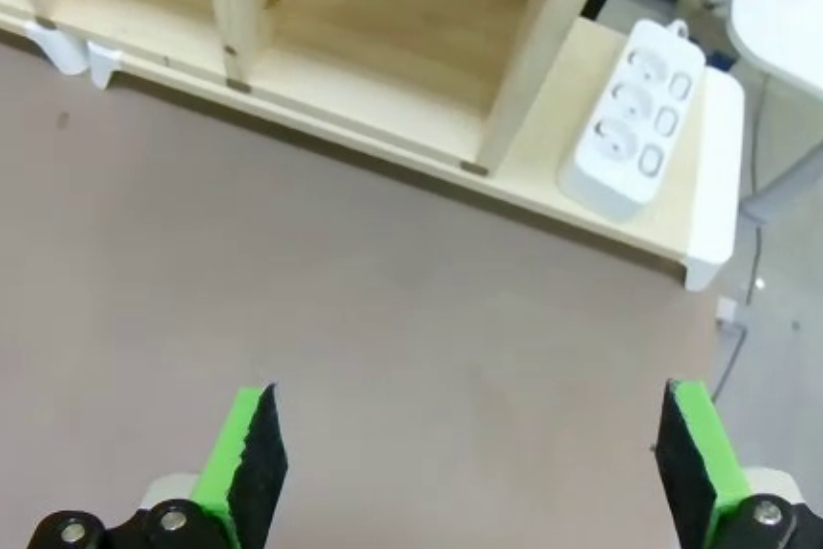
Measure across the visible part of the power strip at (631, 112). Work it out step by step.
True size ~ 7.0 cm
Endpoints: (599, 96), (677, 136)
Size in pixels = sqrt((677 - 599)**2 + (136 - 96)**2) = 88 px
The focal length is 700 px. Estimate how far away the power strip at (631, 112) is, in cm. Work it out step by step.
Distance = focal length * true size / size in pixels = 700 * 7.0 / 88 = 55.7 cm
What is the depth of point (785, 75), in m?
0.738
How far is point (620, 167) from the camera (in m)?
0.501
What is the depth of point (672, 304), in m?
0.566
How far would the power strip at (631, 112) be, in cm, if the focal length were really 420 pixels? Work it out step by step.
Distance = focal length * true size / size in pixels = 420 * 7.0 / 88 = 33.4 cm
